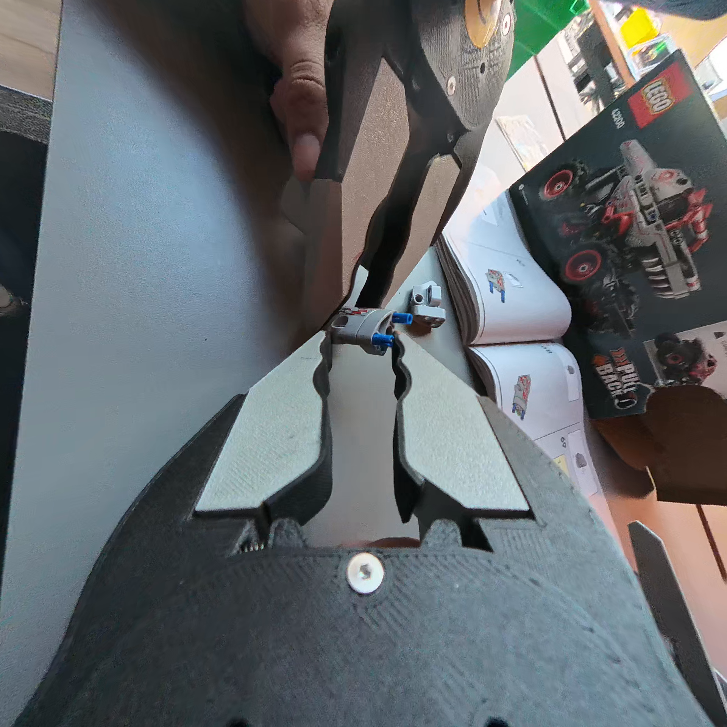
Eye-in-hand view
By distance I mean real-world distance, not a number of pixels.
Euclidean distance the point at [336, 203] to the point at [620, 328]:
28.2 centimeters
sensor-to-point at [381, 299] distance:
15.1 centimeters
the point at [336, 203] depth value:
11.4 centimeters
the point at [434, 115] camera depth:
13.3 centimeters
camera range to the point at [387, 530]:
15.6 centimeters
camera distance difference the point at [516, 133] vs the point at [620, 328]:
12.6 centimeters
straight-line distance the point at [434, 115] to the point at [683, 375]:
26.8 centimeters
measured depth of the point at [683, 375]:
23.7 centimeters
